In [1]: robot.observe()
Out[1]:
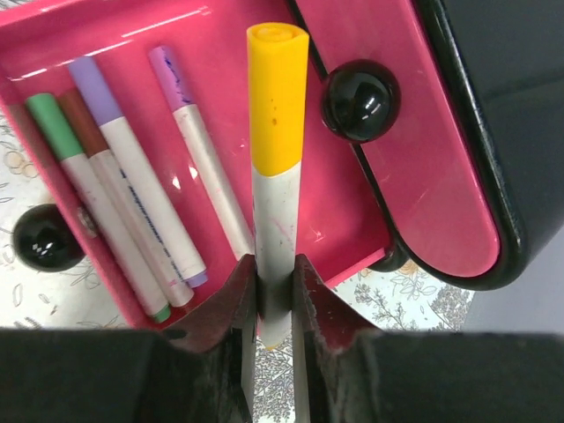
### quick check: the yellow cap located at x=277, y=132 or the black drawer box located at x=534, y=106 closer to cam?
The yellow cap is nearer.

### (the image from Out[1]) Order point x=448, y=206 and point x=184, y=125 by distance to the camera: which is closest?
point x=448, y=206

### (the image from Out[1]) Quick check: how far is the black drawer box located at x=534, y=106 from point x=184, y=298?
About 180 millimeters apart.

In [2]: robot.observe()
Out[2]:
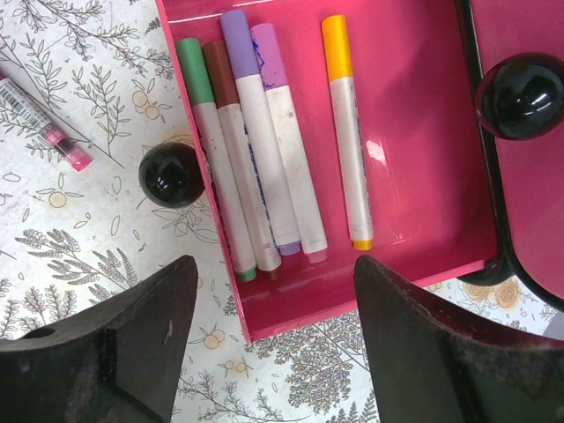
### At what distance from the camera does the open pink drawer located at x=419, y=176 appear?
Maybe 222 millimeters.

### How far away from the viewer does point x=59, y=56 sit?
Somewhere near 214 millimeters.

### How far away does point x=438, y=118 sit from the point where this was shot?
It's roughly 218 millimeters from the lens.

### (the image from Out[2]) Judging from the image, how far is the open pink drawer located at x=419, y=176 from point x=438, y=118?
Close to 34 millimeters.

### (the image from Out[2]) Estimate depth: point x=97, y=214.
Approximately 228 millimeters.

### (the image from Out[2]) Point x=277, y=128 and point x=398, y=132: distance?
Estimated: 72 millimeters.

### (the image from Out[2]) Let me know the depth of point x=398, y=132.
Roughly 216 millimeters from the viewpoint.

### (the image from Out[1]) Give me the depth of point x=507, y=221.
Estimated at 138 millimeters.

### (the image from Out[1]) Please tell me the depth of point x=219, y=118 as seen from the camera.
Approximately 207 millimeters.

